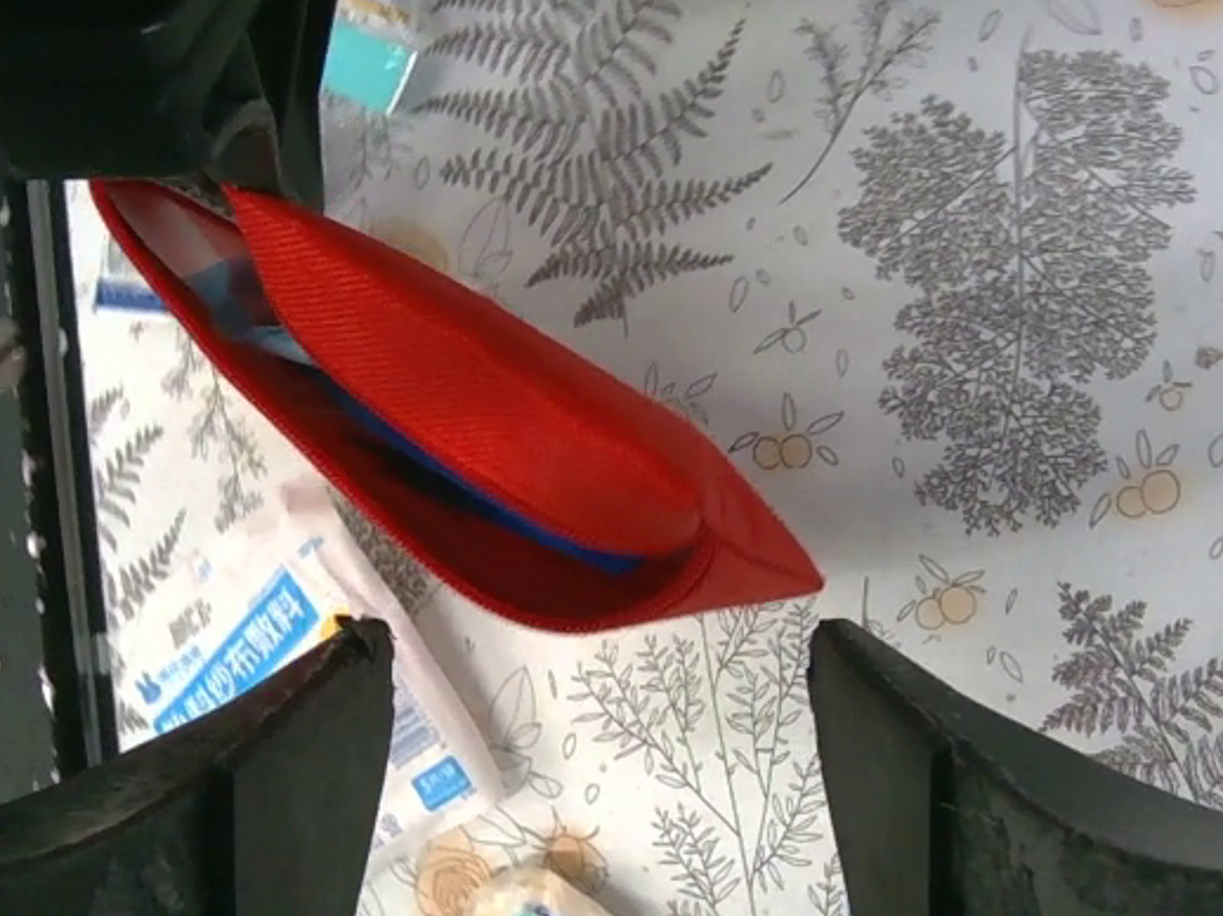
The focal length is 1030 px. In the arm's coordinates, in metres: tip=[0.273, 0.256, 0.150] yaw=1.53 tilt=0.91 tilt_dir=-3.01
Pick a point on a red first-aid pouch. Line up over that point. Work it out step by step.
Red first-aid pouch: at (577, 454)
Spot straight below the gripper: (637, 627)
Offset right in the image ≈ -0.007 m
Offset up in the image ≈ 0.029 m
Image right, in the arm's axes = (cos(yaw), sin(yaw)) = (cos(1.53), sin(1.53)) = (0.041, 0.999)
Image up, in the arm's axes = (-sin(yaw), cos(yaw)) = (-0.999, 0.041)
Move = offset right * image right + offset up * image up = -0.007 * (0.041, 0.999) + 0.029 * (-0.999, 0.041) = (-0.029, -0.006) m
New position = tip + move = (0.273, 0.256) + (-0.029, -0.006) = (0.244, 0.250) m
Length of the move = sqrt((-0.029)^2 + (-0.006)^2) = 0.030 m
Lined up already (within 0.02 m)? 0.030 >= 0.02, so no
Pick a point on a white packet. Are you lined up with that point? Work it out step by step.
White packet: at (237, 614)
Spot straight below the gripper: (637, 627)
Offset right in the image ≈ -0.141 m
Offset up in the image ≈ -0.007 m
Image right, in the arm's axes = (cos(yaw), sin(yaw)) = (cos(1.53), sin(1.53)) = (0.041, 0.999)
Image up, in the arm's axes = (-sin(yaw), cos(yaw)) = (-0.999, 0.041)
Move = offset right * image right + offset up * image up = -0.141 * (0.041, 0.999) + (-0.007) * (-0.999, 0.041) = (0.001, -0.141) m
New position = tip + move = (0.273, 0.256) + (0.001, -0.141) = (0.274, 0.115) m
Length of the move = sqrt(0.001^2 + (-0.141)^2) = 0.141 m
Lined up (within 0.02 m)? 0.141 >= 0.02, so no
